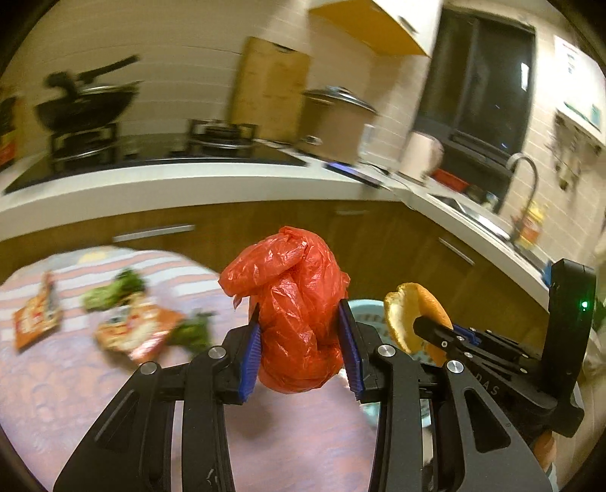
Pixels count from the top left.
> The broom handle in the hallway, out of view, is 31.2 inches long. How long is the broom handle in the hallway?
The broom handle is 31.2 inches long.
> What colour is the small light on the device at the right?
Green
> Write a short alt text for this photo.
A robot gripper holds up a crumpled bag over a table in a kitchen.
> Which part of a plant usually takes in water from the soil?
The roots
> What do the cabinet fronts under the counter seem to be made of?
They seem to be made of wood or a wood-look material.
> How far is the crumpled red plastic bag at (295, 302) from me, looking through this camera? Answer in cm. Roughly is fine.
roughly 11 cm
